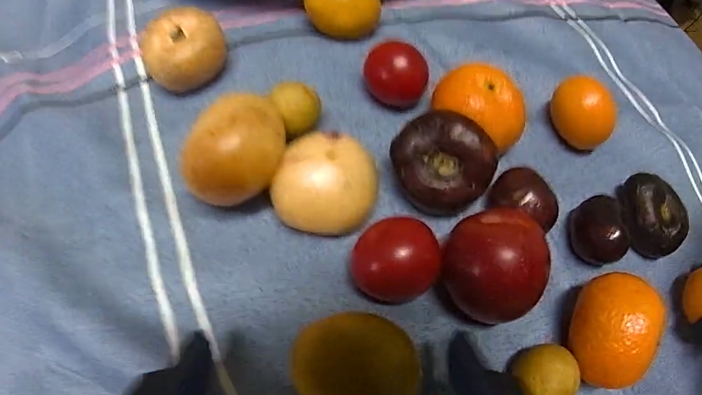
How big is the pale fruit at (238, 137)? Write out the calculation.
Real size ≈ 4.4 cm
Endpoints: (206, 203), (260, 96)
Size in pixels = sqrt((260 - 206)^2 + (203 - 96)^2) = 120 px
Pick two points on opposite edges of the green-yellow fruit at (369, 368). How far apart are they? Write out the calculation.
Real size ≈ 3.8 cm
Endpoints: (295, 387), (418, 356)
Size in pixels = sqrt((418 - 295)^2 + (387 - 356)^2) = 127 px
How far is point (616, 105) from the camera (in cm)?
19.9
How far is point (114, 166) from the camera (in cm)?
16.4
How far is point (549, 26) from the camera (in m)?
0.222
